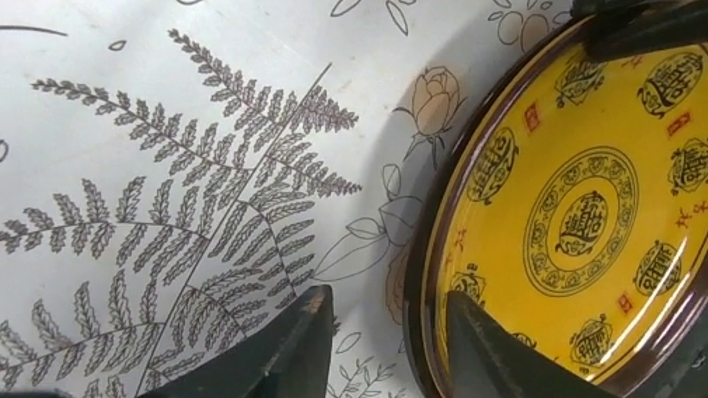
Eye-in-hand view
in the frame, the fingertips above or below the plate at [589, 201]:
Below
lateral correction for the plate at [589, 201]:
Right
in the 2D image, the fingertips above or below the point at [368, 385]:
Above
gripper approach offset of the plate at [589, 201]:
2 inches
